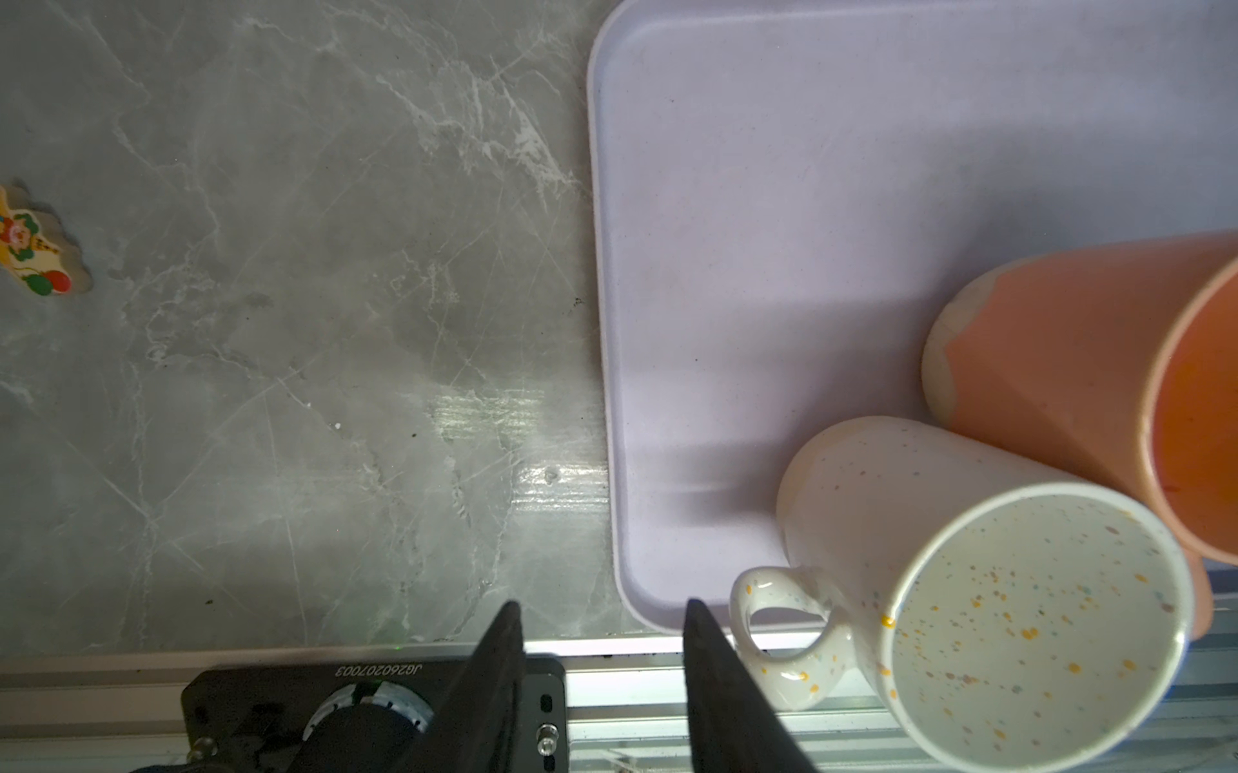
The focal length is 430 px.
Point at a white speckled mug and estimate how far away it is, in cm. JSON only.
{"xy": [971, 603], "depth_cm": 17.9}
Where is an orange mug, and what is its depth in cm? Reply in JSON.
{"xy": [1072, 374], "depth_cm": 13.2}
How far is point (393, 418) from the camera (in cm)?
21.1
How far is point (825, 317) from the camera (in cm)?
20.3
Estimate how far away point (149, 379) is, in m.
0.206
